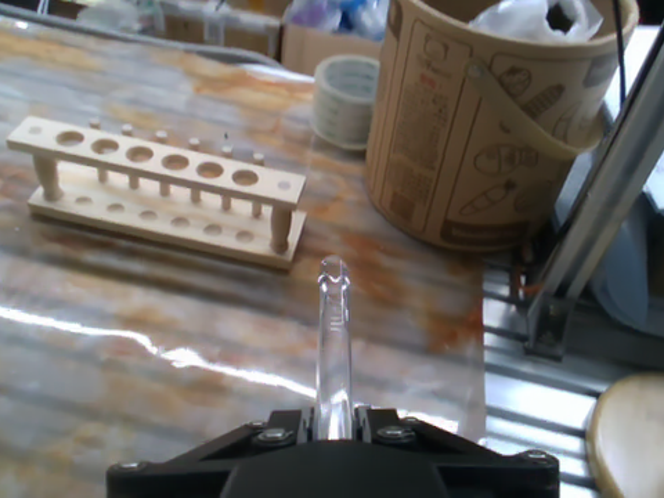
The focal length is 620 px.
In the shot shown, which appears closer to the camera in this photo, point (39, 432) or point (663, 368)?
point (39, 432)

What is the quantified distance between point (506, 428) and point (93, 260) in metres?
0.362

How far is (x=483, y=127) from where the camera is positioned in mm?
493

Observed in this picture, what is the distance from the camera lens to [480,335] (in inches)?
20.87

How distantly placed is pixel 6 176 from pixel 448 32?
16.62 inches

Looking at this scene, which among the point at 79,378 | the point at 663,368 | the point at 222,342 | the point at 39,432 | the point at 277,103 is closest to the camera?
the point at 39,432

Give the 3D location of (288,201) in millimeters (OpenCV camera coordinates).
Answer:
(-34, -38, 493)

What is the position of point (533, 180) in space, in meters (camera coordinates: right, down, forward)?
(0.173, -0.059, 0.535)

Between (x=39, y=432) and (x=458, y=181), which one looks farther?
(x=458, y=181)

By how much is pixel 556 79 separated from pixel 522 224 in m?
0.159

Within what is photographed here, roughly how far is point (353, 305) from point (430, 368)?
8.5 centimetres

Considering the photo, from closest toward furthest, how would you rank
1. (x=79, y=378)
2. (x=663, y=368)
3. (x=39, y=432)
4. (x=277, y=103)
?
(x=39, y=432) < (x=79, y=378) < (x=663, y=368) < (x=277, y=103)

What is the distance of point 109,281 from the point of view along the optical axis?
0.522 meters

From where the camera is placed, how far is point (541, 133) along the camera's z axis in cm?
48.8

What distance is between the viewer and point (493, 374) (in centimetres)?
50.4

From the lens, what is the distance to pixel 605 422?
471mm

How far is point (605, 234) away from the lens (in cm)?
46.7

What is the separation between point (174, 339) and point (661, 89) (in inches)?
15.05

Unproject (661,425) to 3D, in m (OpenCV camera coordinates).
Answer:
(0.251, 0.134, 0.473)

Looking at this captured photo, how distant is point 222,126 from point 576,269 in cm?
40.0

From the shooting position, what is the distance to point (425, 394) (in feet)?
1.580

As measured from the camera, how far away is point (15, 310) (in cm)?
49.0

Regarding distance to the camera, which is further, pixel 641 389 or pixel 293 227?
pixel 293 227
